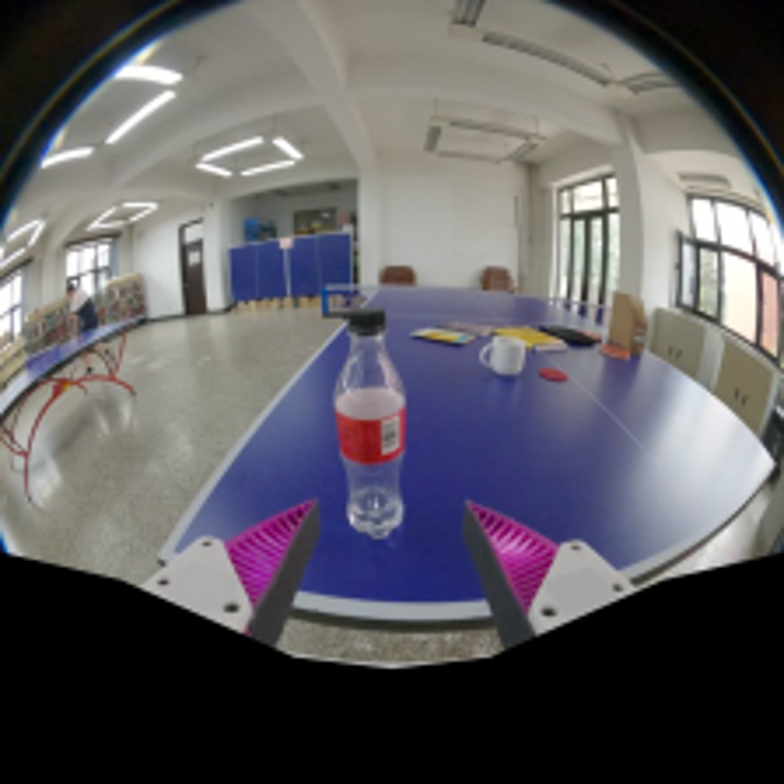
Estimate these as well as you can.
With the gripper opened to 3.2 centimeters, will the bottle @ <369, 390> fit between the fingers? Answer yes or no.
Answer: no
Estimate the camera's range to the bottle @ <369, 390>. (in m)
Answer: Around 0.246 meters.
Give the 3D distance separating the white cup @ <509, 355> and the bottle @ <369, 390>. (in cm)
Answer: Somewhere around 58.6 centimeters.
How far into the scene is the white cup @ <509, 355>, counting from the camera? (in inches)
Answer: It's roughly 28.9 inches from the lens.
